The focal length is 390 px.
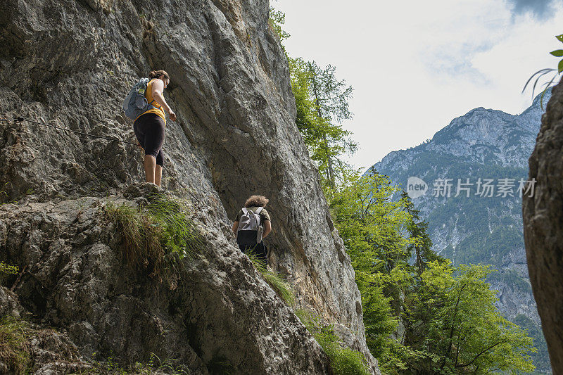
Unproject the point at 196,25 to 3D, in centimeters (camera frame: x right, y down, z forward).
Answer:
(-202, -385, 924)

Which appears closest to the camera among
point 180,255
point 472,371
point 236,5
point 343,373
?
point 180,255

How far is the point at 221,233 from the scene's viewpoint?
18.2 ft

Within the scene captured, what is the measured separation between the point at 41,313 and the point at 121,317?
717 mm

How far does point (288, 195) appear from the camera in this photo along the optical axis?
10.1 m

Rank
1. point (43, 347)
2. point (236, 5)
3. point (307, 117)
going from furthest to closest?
point (307, 117)
point (236, 5)
point (43, 347)

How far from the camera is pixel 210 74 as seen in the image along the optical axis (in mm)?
8992

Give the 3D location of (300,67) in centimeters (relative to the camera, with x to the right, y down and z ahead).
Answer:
(139, -864, 2789)

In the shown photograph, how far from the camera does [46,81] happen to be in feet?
17.7

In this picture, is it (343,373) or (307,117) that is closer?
(343,373)

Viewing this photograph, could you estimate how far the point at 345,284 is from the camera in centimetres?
1248

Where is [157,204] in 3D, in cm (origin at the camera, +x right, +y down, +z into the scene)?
(-152, 21, 475)

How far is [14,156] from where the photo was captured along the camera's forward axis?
4516 mm

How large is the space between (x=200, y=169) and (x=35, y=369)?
512 centimetres

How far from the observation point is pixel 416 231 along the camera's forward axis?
1261 inches

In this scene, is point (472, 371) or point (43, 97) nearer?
point (43, 97)

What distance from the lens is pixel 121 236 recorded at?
4.23 meters

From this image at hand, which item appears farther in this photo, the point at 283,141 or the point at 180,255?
the point at 283,141

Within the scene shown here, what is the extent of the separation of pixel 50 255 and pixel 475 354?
19345mm

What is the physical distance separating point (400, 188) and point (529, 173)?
24.7 meters

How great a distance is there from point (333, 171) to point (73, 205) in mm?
23440

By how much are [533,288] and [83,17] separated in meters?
6.79

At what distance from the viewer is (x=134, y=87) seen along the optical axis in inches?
217
